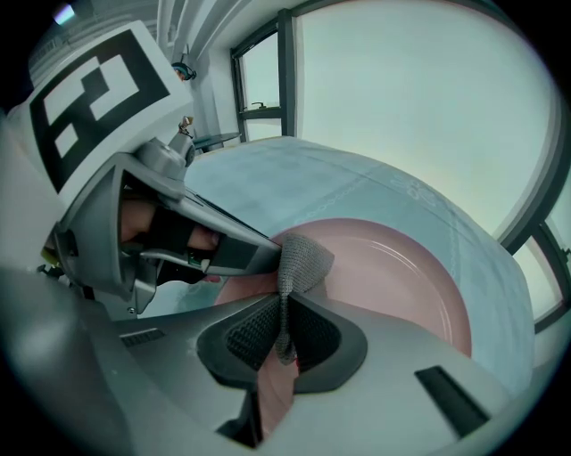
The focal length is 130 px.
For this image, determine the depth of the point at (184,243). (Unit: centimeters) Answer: 7.2 cm
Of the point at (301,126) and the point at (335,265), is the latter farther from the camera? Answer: no
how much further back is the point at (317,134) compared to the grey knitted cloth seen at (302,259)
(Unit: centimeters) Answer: 78.6 cm
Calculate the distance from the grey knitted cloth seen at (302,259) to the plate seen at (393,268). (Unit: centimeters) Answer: 11.8 cm
